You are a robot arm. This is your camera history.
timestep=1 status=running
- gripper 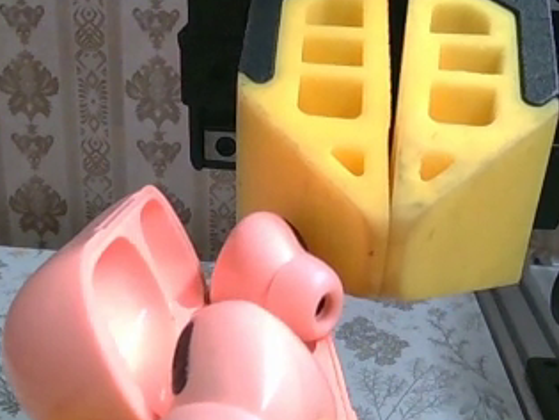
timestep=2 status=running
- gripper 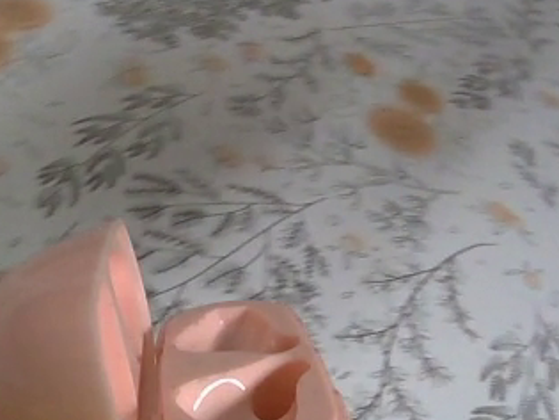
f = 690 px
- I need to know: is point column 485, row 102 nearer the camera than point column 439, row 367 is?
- no
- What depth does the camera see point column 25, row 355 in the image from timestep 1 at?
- It's roughly 6.1cm from the lens.
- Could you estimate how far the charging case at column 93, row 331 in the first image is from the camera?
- 5.9cm.
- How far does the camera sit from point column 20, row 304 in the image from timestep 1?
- I'd say 6.3cm.
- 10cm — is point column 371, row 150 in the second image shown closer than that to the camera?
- no
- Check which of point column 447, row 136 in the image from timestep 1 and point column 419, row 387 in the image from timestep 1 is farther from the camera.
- Probably point column 419, row 387 in the image from timestep 1.
